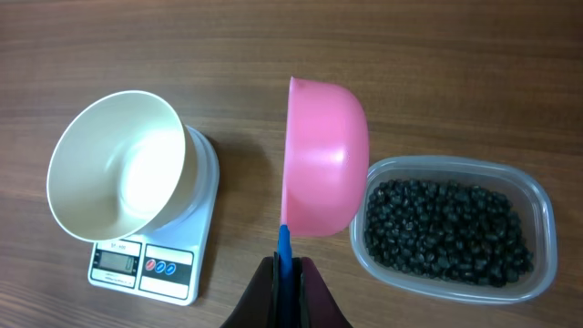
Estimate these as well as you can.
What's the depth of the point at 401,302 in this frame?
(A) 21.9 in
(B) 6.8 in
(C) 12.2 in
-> C
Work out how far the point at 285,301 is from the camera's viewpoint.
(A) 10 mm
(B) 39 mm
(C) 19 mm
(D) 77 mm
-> D
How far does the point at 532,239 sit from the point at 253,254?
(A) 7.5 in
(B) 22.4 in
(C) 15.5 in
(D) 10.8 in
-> D
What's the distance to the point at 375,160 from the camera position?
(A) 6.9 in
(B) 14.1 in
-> B
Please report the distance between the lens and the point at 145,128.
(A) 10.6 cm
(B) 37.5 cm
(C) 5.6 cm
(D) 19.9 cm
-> B
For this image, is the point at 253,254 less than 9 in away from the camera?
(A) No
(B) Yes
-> A
